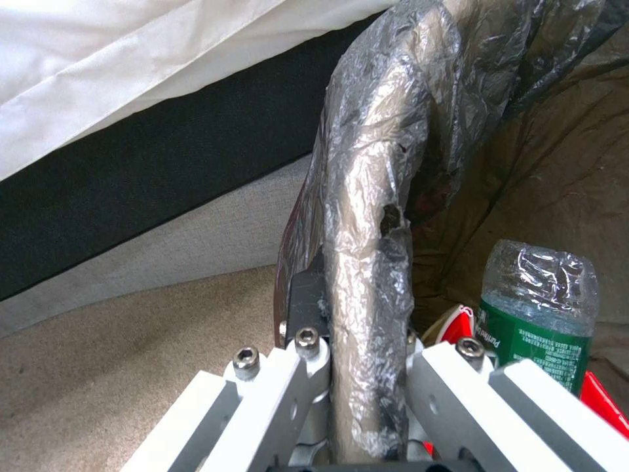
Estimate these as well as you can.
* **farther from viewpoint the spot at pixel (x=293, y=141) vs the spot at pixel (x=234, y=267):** spot at pixel (x=234, y=267)
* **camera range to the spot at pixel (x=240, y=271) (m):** 0.622
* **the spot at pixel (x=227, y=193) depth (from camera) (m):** 0.473
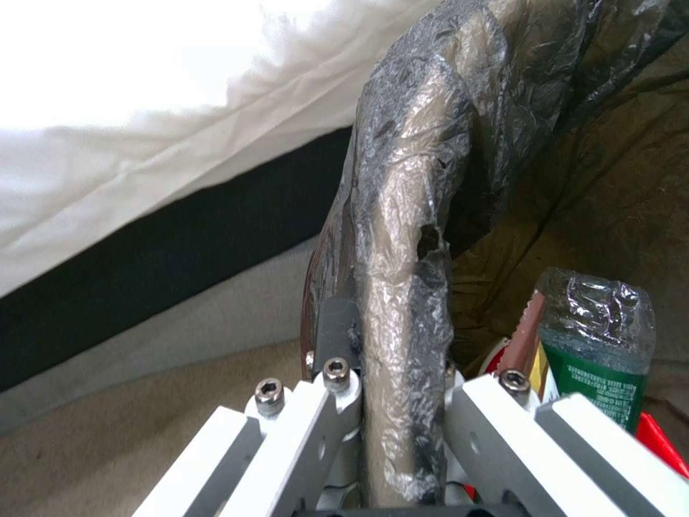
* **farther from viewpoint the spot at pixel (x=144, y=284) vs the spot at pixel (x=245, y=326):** spot at pixel (x=245, y=326)
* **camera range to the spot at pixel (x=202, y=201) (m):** 0.454
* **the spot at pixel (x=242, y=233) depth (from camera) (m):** 0.511
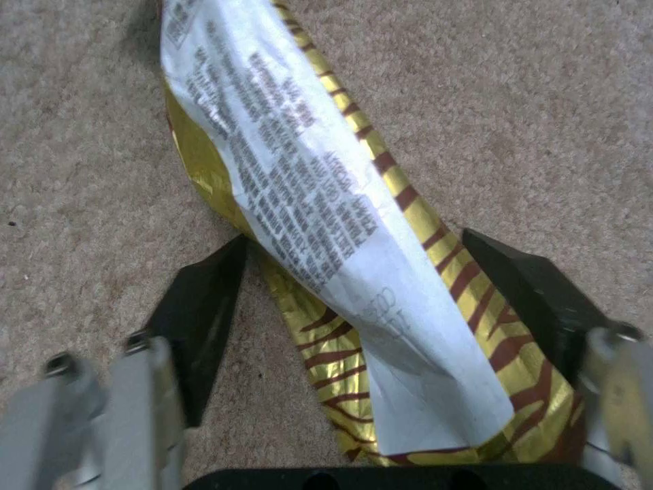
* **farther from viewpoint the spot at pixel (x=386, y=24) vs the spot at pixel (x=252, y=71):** spot at pixel (x=386, y=24)
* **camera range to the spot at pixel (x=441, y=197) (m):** 0.134
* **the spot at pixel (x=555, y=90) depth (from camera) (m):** 0.141
